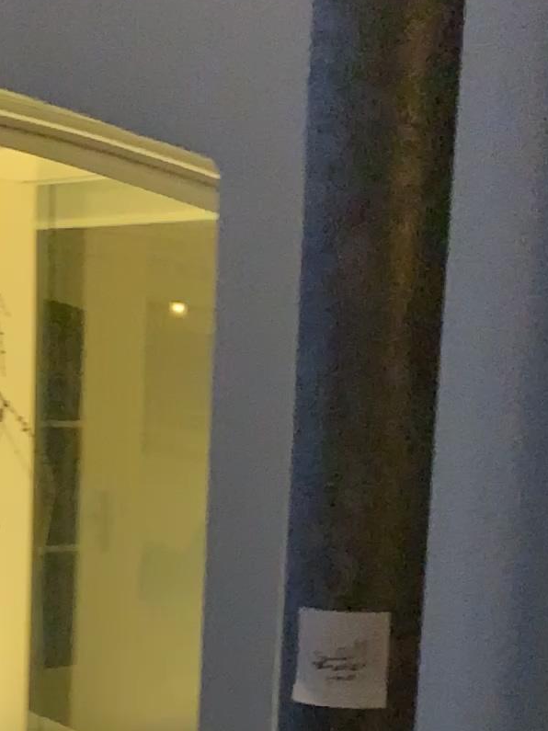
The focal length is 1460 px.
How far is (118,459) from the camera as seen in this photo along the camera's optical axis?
8.72ft

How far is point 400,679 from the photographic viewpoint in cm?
75

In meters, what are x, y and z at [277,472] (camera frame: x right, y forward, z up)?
(0.00, 1.00, -0.07)

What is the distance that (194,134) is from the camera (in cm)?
113

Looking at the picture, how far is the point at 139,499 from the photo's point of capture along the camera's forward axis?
8.40 ft

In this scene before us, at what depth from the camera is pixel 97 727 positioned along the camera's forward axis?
2570 millimetres

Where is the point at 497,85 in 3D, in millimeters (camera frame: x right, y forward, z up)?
(129, 860, 159)

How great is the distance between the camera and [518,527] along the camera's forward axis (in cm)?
82

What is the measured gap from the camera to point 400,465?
732 mm

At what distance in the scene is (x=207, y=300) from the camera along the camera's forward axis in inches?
41.9

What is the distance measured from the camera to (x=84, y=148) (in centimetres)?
143
